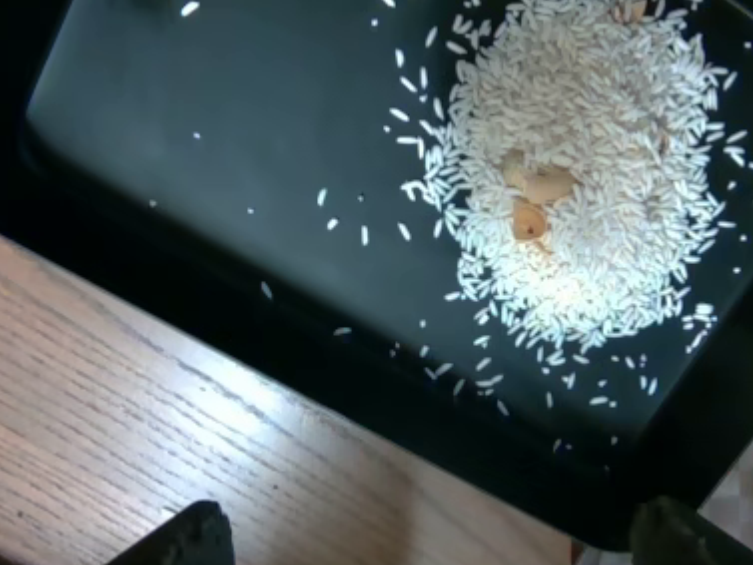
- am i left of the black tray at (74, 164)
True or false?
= false
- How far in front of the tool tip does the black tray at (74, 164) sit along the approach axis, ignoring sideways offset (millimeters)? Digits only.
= 147
